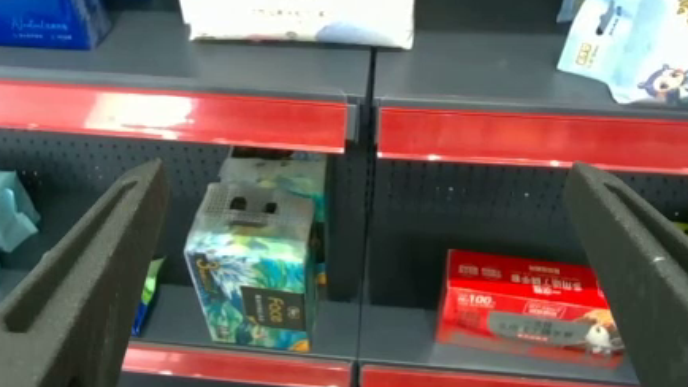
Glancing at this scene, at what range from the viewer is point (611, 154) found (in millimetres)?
409

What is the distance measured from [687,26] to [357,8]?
0.24 m

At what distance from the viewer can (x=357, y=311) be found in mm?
728

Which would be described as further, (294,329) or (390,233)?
(390,233)

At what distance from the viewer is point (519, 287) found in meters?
0.63

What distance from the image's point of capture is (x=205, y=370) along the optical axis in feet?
2.21

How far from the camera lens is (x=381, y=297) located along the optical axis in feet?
2.45

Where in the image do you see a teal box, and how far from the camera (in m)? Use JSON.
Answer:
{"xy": [252, 264], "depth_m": 0.559}

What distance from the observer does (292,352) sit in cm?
66.8

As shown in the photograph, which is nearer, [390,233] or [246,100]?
[246,100]

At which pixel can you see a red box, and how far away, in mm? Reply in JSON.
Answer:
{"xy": [531, 302], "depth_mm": 623}

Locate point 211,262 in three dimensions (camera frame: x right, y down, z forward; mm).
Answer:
(-143, 75, 563)

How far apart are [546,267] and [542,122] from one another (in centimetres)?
30.6

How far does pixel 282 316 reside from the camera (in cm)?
61.9

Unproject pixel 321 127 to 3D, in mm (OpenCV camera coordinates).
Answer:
(-18, -51, 408)

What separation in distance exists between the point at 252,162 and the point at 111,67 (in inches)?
10.19

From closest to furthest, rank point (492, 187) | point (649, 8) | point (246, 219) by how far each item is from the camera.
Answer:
point (649, 8) → point (246, 219) → point (492, 187)

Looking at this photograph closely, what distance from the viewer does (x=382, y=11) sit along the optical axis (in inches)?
17.30

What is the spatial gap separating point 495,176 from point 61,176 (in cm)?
67.3
